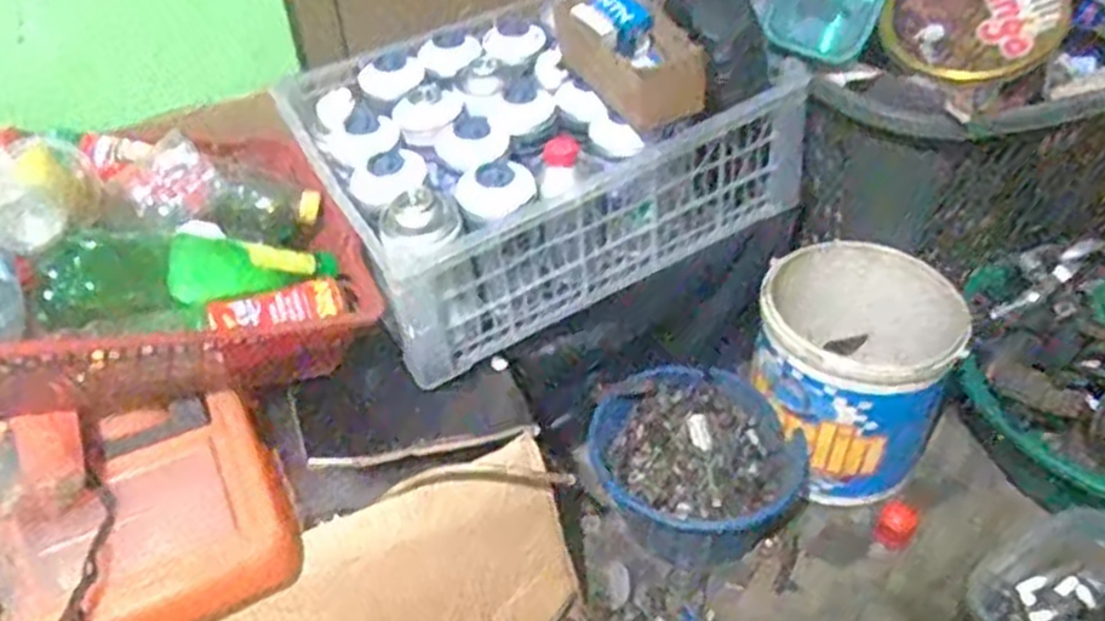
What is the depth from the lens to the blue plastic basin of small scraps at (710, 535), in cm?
86.9
